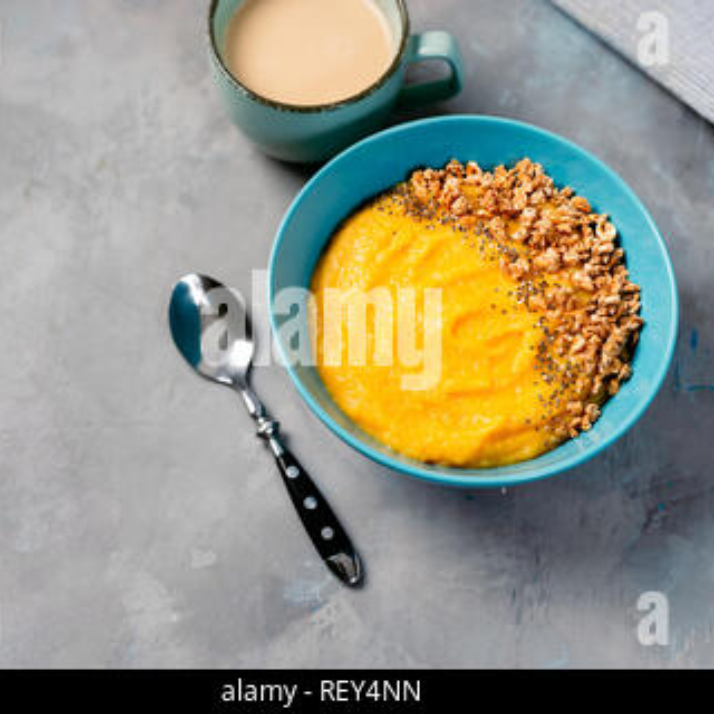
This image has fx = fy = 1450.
estimated depth of the bowl rim seen at (478, 471) - 0.585 meters.
the yellow smoothie in bowl seen at (474, 315) depth value - 0.588 meters.
camera range to the blue ceramic bowl seen at (489, 152) - 0.618 meters.
depth to the black spoon handle seen at (313, 509) - 0.620 meters.
depth at the granola topping seen at (545, 273) - 0.598 meters.
depth to the point at (520, 438) - 0.585 meters.
